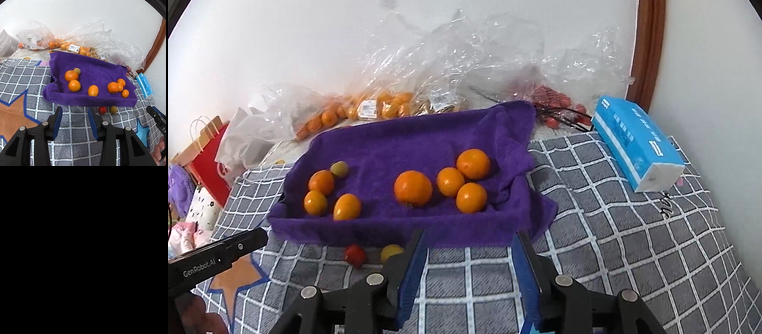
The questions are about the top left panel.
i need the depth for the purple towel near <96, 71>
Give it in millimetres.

It's about 337 millimetres away.

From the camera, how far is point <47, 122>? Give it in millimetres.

I'd say 69 millimetres.

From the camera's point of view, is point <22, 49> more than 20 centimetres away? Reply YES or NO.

YES

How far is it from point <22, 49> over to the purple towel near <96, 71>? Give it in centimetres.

About 40.4 centimetres apart.

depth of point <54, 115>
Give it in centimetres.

Looks like 8.6 centimetres.

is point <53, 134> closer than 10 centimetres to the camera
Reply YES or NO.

YES

